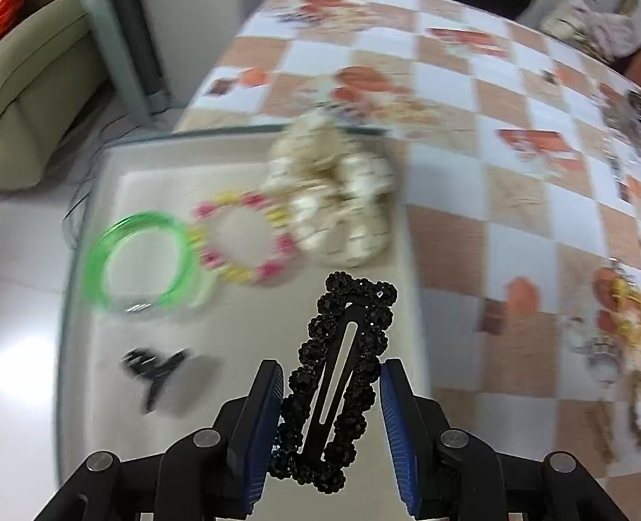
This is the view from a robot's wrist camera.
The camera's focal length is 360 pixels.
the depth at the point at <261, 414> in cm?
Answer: 9.0 centimeters
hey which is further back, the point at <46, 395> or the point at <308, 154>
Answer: The point at <46, 395>
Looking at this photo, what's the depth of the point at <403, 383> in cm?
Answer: 10.3 centimeters
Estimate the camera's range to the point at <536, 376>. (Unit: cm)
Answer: 21.1 centimeters
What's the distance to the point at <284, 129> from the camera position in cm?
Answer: 24.4 centimeters
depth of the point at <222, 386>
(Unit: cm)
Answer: 19.7 centimeters
